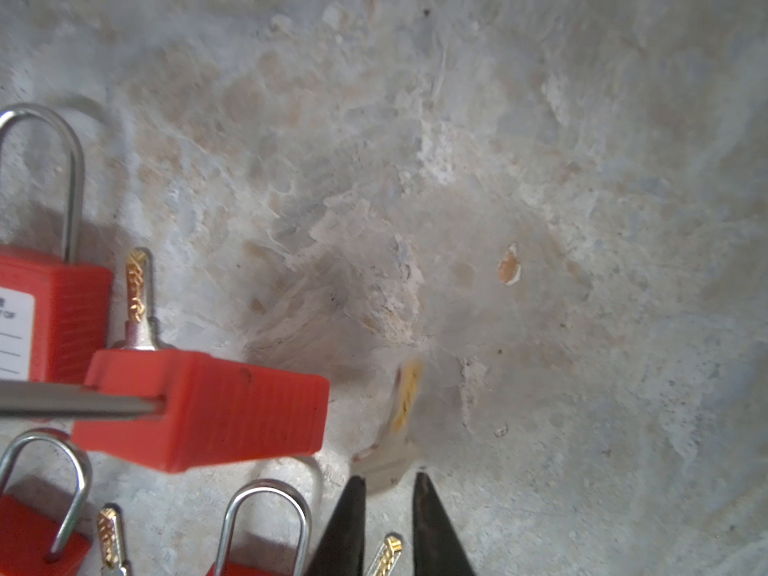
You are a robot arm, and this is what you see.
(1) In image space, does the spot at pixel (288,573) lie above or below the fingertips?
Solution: below
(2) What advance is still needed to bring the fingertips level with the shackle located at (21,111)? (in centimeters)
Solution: about 6.0 centimeters
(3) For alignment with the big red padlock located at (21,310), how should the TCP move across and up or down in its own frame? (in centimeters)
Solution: 10.4 centimeters left, 4.5 centimeters up
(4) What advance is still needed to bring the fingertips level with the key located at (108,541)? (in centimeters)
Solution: about 1.3 centimeters
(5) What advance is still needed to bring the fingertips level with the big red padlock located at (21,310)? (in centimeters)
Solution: about 2.5 centimeters
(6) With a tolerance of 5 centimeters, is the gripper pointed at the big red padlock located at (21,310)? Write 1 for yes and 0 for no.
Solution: 0
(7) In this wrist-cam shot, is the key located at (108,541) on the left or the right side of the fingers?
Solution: left
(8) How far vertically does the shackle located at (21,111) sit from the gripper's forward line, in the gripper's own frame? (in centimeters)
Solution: 9.5 centimeters up
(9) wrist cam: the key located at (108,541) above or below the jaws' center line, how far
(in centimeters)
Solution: 4.2 centimeters down
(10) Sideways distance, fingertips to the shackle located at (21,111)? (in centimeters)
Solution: 11.4 centimeters left
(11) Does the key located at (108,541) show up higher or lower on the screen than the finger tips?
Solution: lower
